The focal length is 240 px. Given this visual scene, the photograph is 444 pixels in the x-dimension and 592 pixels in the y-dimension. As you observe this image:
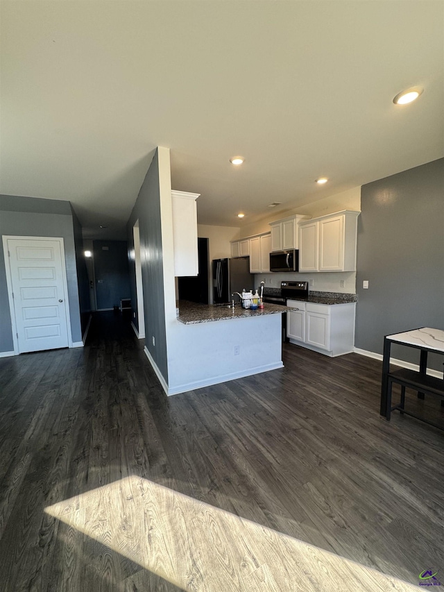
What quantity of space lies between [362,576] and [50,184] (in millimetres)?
4860

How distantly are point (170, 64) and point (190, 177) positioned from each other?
1806 millimetres

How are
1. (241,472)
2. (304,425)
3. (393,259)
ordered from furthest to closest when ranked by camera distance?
1. (393,259)
2. (304,425)
3. (241,472)

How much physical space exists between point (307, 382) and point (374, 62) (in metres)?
3.00

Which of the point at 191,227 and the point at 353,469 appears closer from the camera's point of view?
the point at 353,469

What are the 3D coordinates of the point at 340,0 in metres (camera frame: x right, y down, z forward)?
(0.59, -1.46, 1.19)

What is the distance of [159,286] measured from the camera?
2.86 meters

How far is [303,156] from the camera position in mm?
2775

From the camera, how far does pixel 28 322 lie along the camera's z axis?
174 inches

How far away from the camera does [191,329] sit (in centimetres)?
281

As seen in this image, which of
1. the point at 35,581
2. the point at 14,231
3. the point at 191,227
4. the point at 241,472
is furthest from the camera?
the point at 14,231

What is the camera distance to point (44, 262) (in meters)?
4.46

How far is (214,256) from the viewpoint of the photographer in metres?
6.62

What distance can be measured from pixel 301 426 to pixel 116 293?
870 centimetres

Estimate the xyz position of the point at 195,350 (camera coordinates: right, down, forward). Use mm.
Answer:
(-317, 651, 2865)

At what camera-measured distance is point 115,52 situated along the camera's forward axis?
142 cm

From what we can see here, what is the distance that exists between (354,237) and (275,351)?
7.42 ft

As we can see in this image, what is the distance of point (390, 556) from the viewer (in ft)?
3.84

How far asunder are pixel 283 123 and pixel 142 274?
304cm

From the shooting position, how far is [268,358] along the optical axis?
3.39 meters

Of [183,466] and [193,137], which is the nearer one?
[183,466]

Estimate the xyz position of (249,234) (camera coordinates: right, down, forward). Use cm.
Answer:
(75, -169, 662)

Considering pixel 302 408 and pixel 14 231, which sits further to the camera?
pixel 14 231
